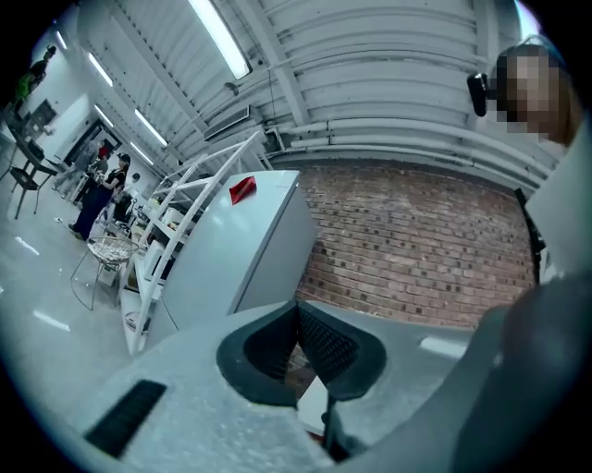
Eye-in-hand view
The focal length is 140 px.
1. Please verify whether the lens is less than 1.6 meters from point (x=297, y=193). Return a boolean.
True
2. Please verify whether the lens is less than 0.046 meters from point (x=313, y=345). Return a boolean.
False
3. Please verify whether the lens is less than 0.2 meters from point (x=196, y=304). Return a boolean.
False
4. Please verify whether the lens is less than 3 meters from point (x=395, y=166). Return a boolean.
True
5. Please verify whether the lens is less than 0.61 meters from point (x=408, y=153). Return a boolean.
False
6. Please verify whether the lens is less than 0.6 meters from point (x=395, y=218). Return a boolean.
False
